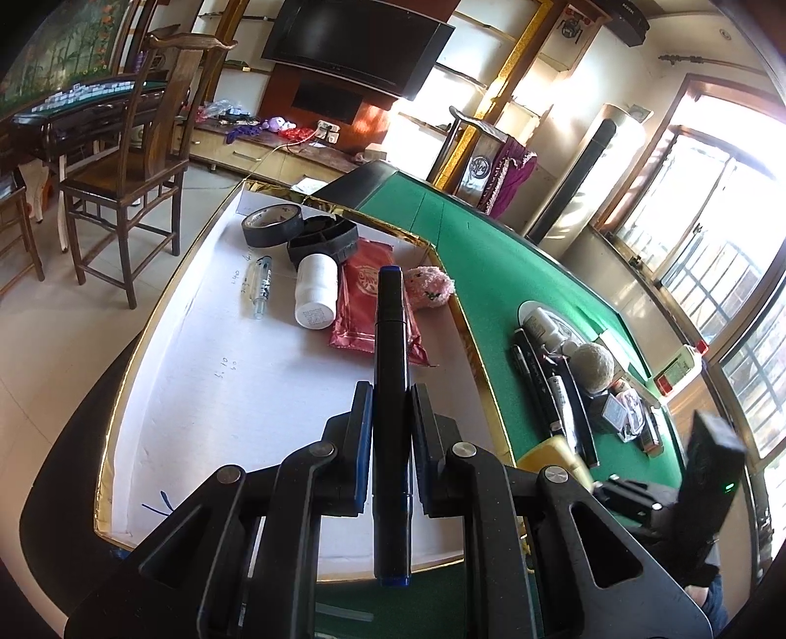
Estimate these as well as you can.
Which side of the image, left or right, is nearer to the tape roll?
left
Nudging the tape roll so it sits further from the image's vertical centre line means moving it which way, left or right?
left
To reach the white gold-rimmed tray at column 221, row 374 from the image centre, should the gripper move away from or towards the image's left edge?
towards
